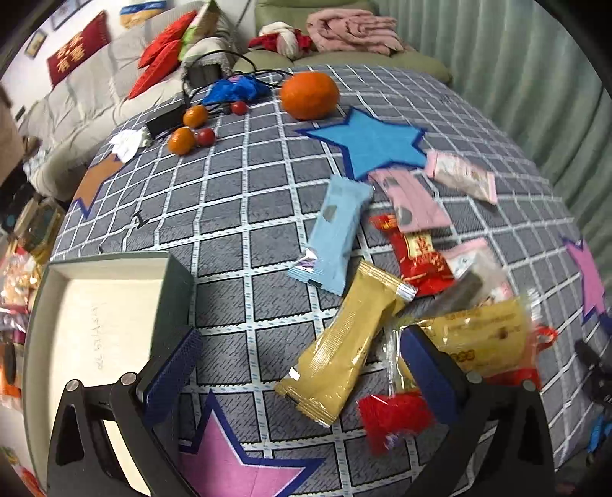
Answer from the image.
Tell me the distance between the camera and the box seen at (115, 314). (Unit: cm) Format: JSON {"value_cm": 14.6}
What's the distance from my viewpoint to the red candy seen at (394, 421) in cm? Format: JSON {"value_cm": 9.0}
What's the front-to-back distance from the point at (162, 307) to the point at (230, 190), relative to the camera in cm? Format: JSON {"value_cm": 8.2}
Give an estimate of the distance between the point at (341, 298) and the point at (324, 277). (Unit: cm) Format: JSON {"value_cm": 1.7}
